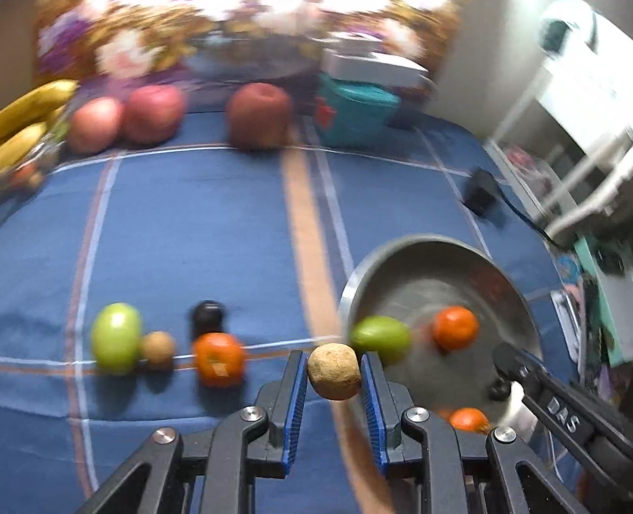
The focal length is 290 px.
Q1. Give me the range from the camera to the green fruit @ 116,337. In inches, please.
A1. around 5.8 inches

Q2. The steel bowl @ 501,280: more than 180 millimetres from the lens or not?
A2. yep

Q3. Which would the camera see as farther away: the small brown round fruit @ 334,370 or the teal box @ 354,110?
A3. the teal box

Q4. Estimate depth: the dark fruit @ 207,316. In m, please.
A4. around 0.185 metres

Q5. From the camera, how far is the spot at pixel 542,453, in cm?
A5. around 19.1 centimetres

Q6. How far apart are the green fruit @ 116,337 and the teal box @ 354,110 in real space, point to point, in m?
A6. around 0.318 metres

